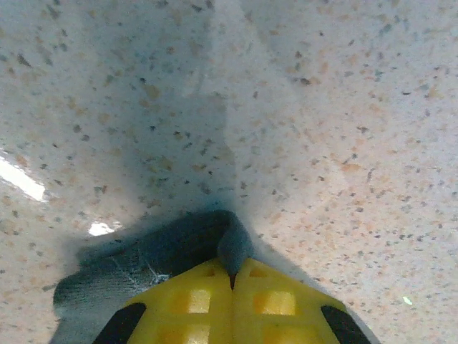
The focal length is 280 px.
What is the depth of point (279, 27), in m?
0.075
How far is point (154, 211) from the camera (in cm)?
9.1
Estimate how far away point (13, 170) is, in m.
0.075
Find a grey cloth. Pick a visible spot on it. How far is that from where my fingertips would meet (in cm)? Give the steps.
Where the fingertips would meet: pixel (232, 274), depth ≈ 9.3 cm
Grey cloth: pixel (89, 295), depth ≈ 9.4 cm
Forward = object depth − fingertip depth = 9.4 − 9.3 = 0.1 cm
Right of the fingertips ≈ -4.9 cm
Down from the fingertips ≈ 0.8 cm
Distance = √(forward² + right² + down²) = √(0.1² + (-4.9)² + 0.8²) = 5.0 cm
